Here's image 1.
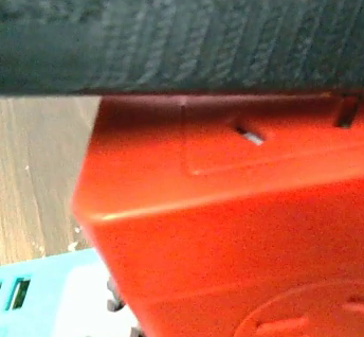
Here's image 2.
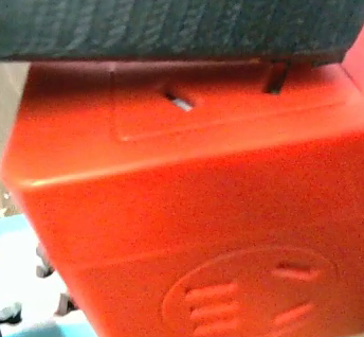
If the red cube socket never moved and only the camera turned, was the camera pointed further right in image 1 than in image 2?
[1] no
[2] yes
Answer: [1] no
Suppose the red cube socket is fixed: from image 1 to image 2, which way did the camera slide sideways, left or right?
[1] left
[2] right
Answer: [2] right
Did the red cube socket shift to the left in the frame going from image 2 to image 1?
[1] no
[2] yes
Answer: [1] no
